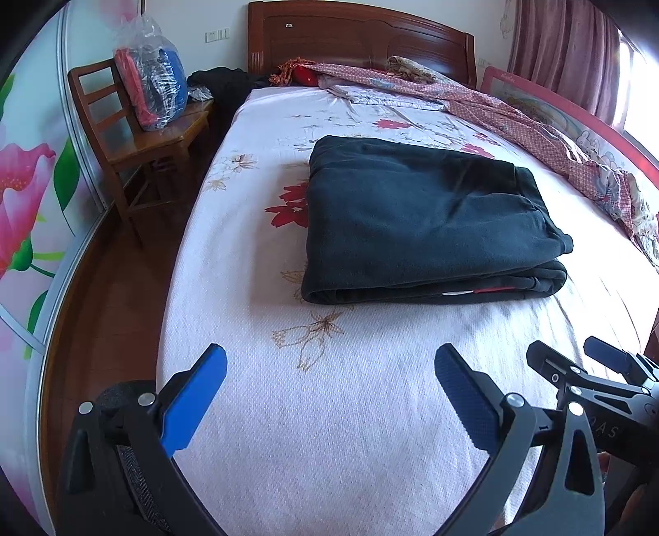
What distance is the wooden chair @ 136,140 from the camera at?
65.4 centimeters
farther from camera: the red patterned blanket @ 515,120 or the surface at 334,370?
The red patterned blanket @ 515,120
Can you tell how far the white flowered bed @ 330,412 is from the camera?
13.9 centimeters
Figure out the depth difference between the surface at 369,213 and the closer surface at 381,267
3.2 centimeters
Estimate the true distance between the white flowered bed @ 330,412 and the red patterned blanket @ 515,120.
116.3 centimeters
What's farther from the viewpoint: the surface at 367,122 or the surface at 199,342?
The surface at 367,122
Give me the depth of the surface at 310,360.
16.1 centimeters
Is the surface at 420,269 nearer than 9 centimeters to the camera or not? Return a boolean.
False
